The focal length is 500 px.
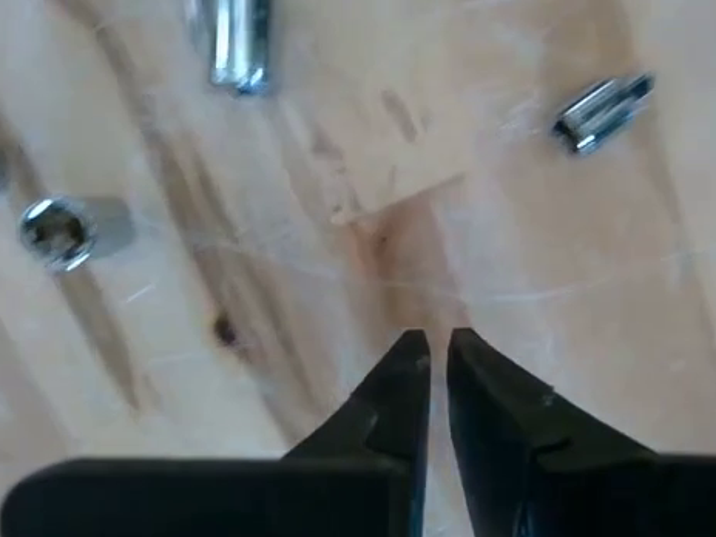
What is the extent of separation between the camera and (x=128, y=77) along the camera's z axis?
128mm

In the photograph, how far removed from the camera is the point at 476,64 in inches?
5.15

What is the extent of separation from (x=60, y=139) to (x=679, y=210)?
0.167 meters

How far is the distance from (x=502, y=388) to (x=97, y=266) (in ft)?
0.353

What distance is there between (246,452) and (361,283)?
5.7 cm

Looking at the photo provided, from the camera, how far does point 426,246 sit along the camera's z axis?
13.6 centimetres

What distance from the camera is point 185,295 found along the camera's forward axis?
134mm

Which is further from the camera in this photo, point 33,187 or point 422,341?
point 33,187

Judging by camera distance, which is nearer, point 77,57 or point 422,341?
point 422,341

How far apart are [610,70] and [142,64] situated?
12.3 cm

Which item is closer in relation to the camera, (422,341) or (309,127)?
(422,341)

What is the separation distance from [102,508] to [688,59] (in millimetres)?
165

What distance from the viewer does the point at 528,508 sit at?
62 millimetres

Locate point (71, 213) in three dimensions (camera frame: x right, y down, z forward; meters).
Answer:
(-0.062, -0.012, 0.112)

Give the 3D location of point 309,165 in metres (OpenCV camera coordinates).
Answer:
(-0.012, -0.027, 0.132)

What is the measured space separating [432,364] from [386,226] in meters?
0.041

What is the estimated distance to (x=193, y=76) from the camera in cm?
12.8

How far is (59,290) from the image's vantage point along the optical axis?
5.23 inches

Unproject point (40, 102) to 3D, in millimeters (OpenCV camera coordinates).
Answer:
(-78, -41, 127)

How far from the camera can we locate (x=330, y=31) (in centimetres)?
12.8

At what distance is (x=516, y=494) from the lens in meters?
0.066
